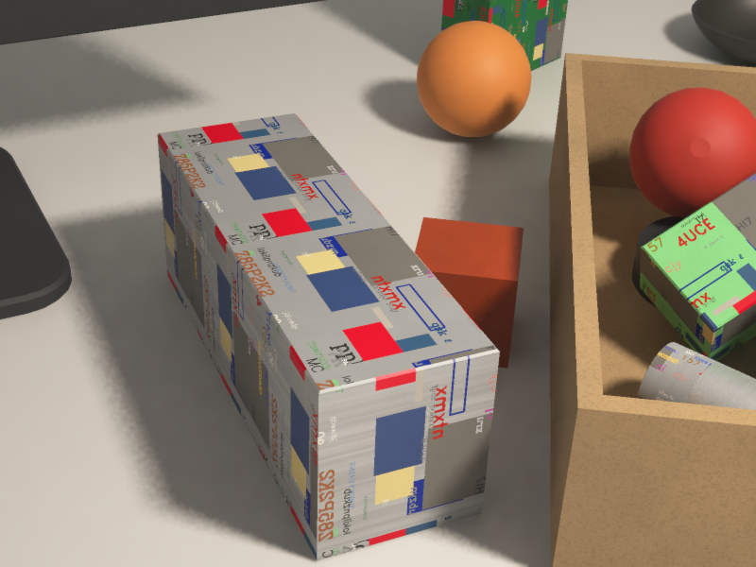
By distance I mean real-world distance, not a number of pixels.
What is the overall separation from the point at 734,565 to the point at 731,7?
1.860 feet

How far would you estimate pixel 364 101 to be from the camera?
751 millimetres

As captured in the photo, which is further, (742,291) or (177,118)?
(177,118)

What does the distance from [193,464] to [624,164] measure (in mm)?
309

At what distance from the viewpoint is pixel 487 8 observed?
737mm

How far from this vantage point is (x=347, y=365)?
0.394 metres

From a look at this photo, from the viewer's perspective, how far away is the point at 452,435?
1.367 ft

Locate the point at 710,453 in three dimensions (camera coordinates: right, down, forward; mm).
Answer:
(106, 54, 383)

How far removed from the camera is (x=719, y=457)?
384mm

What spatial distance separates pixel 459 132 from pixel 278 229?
25.4 cm

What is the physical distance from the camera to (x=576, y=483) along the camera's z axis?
397 mm

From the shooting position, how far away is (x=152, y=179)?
0.656 m

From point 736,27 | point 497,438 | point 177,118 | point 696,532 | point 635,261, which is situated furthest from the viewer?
point 736,27

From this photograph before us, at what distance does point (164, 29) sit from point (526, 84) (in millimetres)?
287

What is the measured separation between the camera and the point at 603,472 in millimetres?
393

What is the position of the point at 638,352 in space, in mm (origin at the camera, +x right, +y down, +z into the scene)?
(115, 31, 530)

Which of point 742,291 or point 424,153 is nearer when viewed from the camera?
point 742,291

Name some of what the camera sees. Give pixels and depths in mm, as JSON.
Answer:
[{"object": "box", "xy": [327, 335], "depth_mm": 408}]
